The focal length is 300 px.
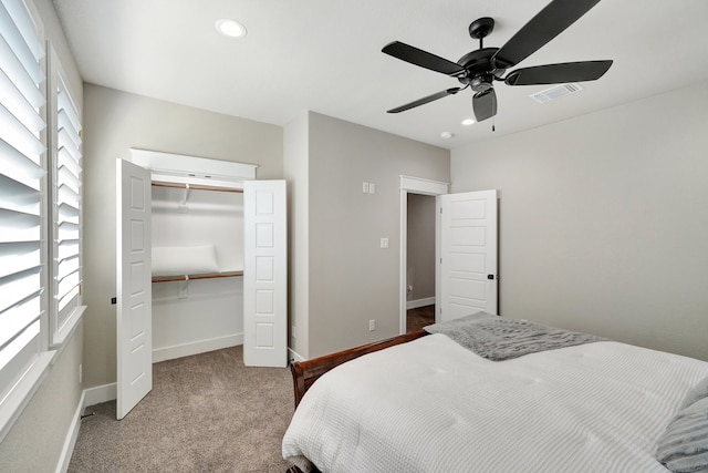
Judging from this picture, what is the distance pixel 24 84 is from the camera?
3.69 feet

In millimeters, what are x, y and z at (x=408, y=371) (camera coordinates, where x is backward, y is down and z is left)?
(-1512, 685, -278)

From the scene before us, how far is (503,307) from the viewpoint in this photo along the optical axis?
12.6 feet

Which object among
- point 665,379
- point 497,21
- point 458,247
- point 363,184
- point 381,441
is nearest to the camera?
point 381,441

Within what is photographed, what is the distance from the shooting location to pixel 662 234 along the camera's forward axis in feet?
8.96

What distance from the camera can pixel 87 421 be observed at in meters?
2.24

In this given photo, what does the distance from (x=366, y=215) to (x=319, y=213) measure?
654 mm

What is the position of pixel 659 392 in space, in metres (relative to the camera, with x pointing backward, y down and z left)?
(-1.34, 0.70, -1.38)

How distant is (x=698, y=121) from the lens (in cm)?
255

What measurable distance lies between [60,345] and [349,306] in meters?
2.38

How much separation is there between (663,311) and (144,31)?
467cm

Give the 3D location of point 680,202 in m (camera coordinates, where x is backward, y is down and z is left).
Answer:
(-2.64, -0.30, -2.89)

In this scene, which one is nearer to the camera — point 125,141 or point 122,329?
point 122,329

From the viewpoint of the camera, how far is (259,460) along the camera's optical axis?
1869 mm

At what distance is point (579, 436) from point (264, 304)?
2819mm

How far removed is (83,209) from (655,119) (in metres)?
5.13

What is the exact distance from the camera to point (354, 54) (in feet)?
7.08

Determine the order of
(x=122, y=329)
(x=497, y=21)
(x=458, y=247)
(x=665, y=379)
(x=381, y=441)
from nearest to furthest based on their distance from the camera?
1. (x=381, y=441)
2. (x=665, y=379)
3. (x=497, y=21)
4. (x=122, y=329)
5. (x=458, y=247)

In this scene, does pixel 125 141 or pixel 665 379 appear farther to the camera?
pixel 125 141

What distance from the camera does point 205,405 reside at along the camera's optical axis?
8.02 ft

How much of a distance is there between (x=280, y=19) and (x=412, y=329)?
414 cm

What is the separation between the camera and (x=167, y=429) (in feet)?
7.06

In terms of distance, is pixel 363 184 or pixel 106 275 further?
pixel 363 184
